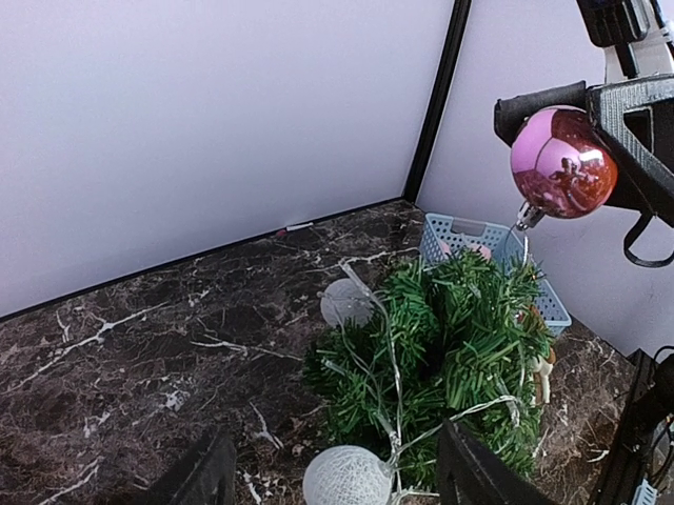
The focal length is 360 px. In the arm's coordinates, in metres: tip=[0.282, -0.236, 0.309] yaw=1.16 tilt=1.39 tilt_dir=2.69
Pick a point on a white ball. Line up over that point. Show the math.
White ball: pixel (344, 476)
Going straight down, the gripper lands: below the picture
Error right in the picture ≈ 0.022 m
Error up in the picture ≈ 0.024 m
Picture right, in the arm's axes = (cos(yaw), sin(yaw)) = (cos(1.16), sin(1.16)) = (0.399, 0.917)
Picture up, in the arm's axes = (-sin(yaw), cos(yaw)) = (-0.917, 0.399)
Move = error right × picture right + error up × picture up = 0.022 × (0.399, 0.917) + 0.024 × (-0.917, 0.399) = (-0.013, 0.030) m
Target = tip + move = (0.282, -0.236) + (-0.013, 0.030) = (0.269, -0.206) m
Distance to move = √((-0.013)² + 0.030²) = 0.033 m
Lined up already (within 0.02 m)? 0.033 ≥ 0.02, so no
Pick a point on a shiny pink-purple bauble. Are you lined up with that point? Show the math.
Shiny pink-purple bauble: pixel (565, 173)
Going straight down, the gripper lands: below the picture
Error right in the picture ≈ 0.072 m
Error up in the picture ≈ 0.061 m
Picture right, in the arm's axes = (cos(yaw), sin(yaw)) = (cos(1.16), sin(1.16)) = (0.399, 0.917)
Picture up, in the arm's axes = (-sin(yaw), cos(yaw)) = (-0.917, 0.399)
Move = error right × picture right + error up × picture up = 0.072 × (0.399, 0.917) + 0.061 × (-0.917, 0.399) = (-0.027, 0.090) m
Target = tip + move = (0.282, -0.236) + (-0.027, 0.090) = (0.255, -0.146) m
Distance to move = √((-0.027)² + 0.090²) = 0.094 m
Lined up (within 0.02 m)? 0.094 ≥ 0.02, so no
